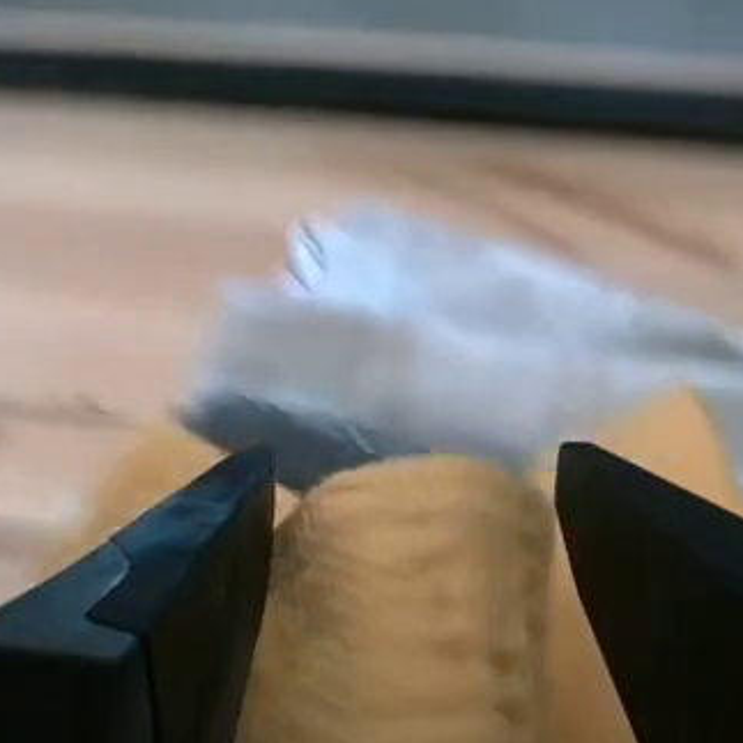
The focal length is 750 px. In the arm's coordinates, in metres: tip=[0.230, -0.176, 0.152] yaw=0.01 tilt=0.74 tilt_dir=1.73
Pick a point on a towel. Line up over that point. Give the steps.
Towel: at (412, 594)
Where the gripper would land: (435, 514)
Gap right in the image ~ -0.004 m
Gap up in the image ~ -0.014 m
Image right, in the arm's axes = (cos(yaw), sin(yaw)) = (cos(0.01), sin(0.01)) = (1.000, 0.010)
Image up, in the arm's axes = (-sin(yaw), cos(yaw)) = (-0.010, 1.000)
Move = gap right * image right + gap up * image up = -0.004 * (1.000, 0.010) + (-0.014) * (-0.010, 1.000) = (-0.004, -0.014) m
Goal = tip + move = (0.230, -0.176) + (-0.004, -0.014) = (0.226, -0.190) m
Length of the move = sqrt((-0.004)**2 + (-0.014)**2) = 0.015 m
Lined up before the move (within 0.02 m)? 0.015 < 0.02, so yes
